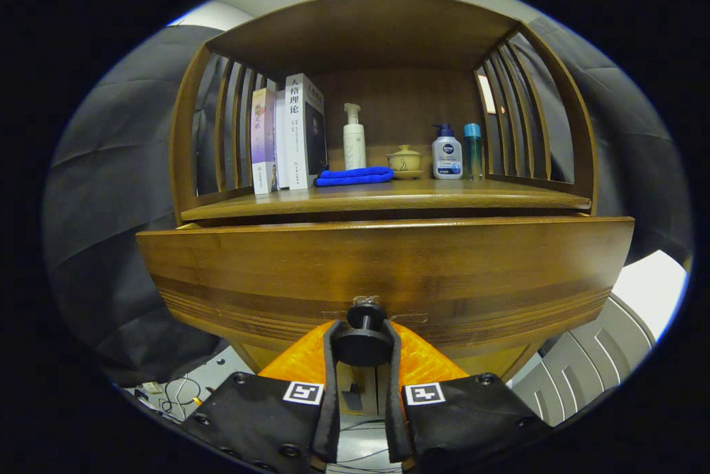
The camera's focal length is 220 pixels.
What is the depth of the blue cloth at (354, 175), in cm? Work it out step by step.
Physical span ≈ 13.2 cm
Edges: (317, 179), (392, 173)
Span in pixels = √((392 − 317)² + (179 − 173)²) = 75 px
Depth = focal length × physical span ÷ span in pixels = 220 × 13.2 ÷ 75 = 38.7 cm
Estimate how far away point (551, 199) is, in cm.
17.8
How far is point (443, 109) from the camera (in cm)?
44.3
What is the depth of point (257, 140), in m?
0.327
